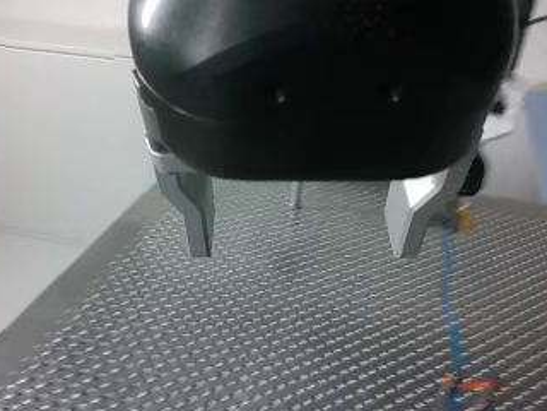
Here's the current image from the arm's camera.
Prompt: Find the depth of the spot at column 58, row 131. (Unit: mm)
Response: roughly 1670 mm

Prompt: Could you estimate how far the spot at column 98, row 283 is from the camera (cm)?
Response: roughly 65.4 cm

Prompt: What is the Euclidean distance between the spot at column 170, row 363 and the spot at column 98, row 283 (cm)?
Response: roughly 17.1 cm

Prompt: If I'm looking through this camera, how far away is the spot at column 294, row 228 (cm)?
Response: roughly 80.0 cm

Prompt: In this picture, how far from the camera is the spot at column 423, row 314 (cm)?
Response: roughly 64.6 cm

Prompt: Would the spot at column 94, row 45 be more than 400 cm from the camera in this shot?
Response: no

